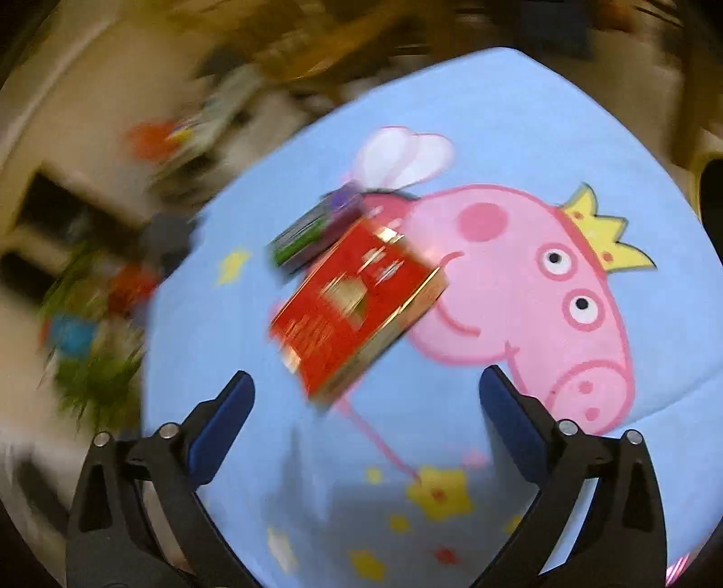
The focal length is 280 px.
Does the gap between the lens and the red box exceed 10 cm? Reply YES or NO. -> YES
The spot at column 251, row 495 or the printed pink pig seen at column 533, row 290: which one is farther away from the camera? -> the spot at column 251, row 495
